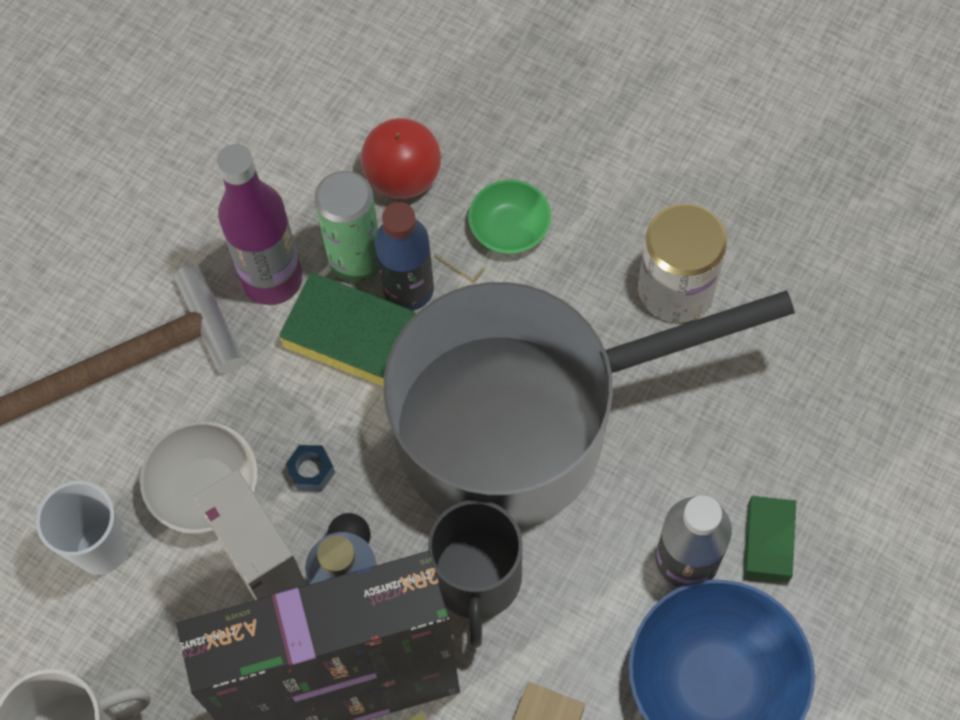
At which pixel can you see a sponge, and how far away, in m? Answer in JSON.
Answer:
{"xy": [344, 327], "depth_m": 1.546}

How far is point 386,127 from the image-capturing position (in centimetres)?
158.2

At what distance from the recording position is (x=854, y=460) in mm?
1514

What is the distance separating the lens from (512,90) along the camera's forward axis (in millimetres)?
1676

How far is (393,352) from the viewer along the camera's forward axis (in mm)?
1441

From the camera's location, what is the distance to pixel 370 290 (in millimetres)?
1592

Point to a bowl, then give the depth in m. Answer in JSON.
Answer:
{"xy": [509, 216], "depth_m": 1.615}

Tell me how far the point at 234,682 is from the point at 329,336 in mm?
445

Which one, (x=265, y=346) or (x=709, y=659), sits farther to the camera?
(x=265, y=346)

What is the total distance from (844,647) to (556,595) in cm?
25.8

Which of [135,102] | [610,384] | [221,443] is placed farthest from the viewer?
[135,102]

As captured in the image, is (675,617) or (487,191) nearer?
(675,617)

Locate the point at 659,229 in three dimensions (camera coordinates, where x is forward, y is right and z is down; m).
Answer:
(1.488, 0.163, -0.118)

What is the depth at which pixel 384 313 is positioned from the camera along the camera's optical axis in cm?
155.1

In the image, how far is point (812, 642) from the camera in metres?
1.45

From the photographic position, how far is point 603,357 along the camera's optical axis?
1436 mm

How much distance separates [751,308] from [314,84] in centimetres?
53.8

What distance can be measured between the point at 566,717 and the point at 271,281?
487mm

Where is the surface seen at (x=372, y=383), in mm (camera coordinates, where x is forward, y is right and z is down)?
(1554, -102, 22)
